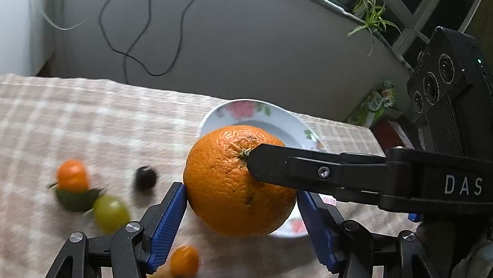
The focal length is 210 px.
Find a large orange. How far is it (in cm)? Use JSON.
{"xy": [236, 204], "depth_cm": 10.3}
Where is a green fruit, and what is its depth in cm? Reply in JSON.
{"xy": [111, 213], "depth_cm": 12.9}
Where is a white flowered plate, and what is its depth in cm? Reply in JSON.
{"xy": [277, 121], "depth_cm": 29.1}
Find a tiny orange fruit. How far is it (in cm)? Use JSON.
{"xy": [185, 258], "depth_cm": 13.9}
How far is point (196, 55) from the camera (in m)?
0.549
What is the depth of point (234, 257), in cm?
17.2
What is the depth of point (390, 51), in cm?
65.2
